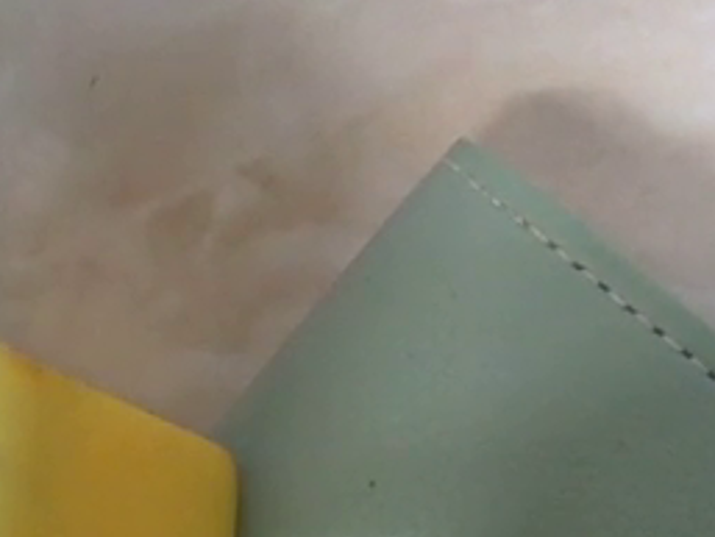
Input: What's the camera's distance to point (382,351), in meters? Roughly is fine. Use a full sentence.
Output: From where the picture was taken, point (382,351) is about 0.10 m away.
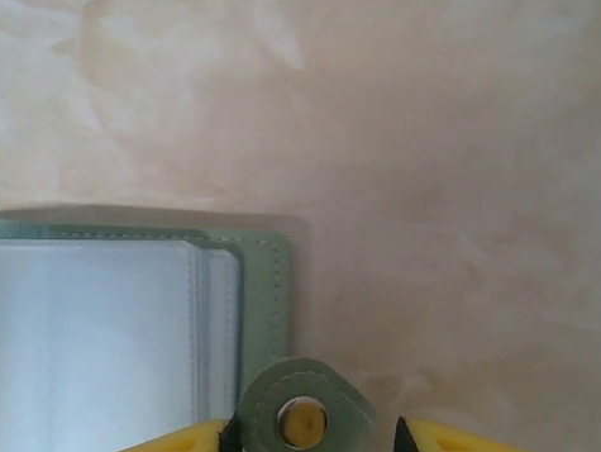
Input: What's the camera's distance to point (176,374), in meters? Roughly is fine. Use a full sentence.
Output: From where the picture was taken, point (176,374) is about 0.12 m away.
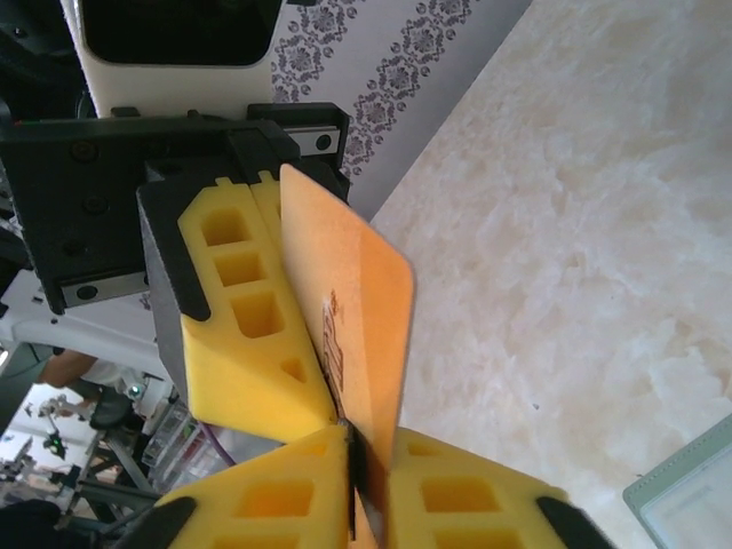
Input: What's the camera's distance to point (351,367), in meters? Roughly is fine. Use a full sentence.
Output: From where the picture was taken, point (351,367) is about 0.08 m away.
